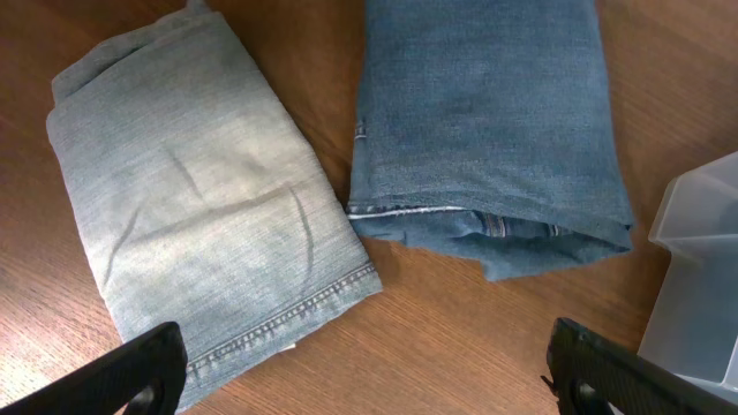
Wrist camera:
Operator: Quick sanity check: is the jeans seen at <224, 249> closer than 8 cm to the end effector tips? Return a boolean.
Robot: False
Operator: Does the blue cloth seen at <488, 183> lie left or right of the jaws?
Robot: Right
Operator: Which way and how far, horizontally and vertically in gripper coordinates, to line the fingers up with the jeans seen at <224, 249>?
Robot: 9.6 cm left; 6.0 cm down
